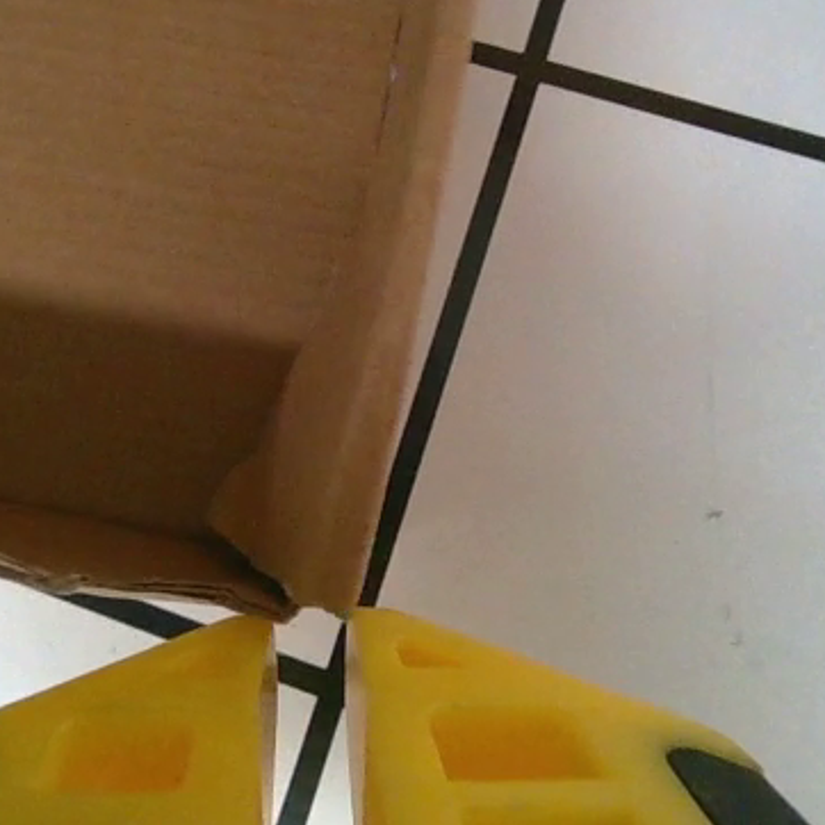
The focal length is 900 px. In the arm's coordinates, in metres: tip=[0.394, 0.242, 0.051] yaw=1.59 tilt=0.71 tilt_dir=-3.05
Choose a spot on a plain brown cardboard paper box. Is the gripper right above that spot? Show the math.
Plain brown cardboard paper box: pixel (7, 108)
Spot straight below the gripper: (324, 629)
Offset right in the picture ≈ -0.049 m
Offset up in the picture ≈ 0.082 m
Picture right, in the arm's axes = (cos(yaw), sin(yaw)) = (cos(1.59), sin(1.59)) = (-0.019, 1.000)
Picture up, in the arm's axes = (-sin(yaw), cos(yaw)) = (-1.000, -0.019)
Move = offset right × picture right + offset up × picture up = -0.049 × (-0.019, 1.000) + 0.082 × (-1.000, -0.019) = (-0.081, -0.051) m
Goal = tip + move = (0.394, 0.242) + (-0.081, -0.051) = (0.313, 0.191) m
Distance to move = √((-0.081)² + (-0.051)²) = 0.096 m
Lined up (within 0.02 m)? 0.096 ≥ 0.02, so no
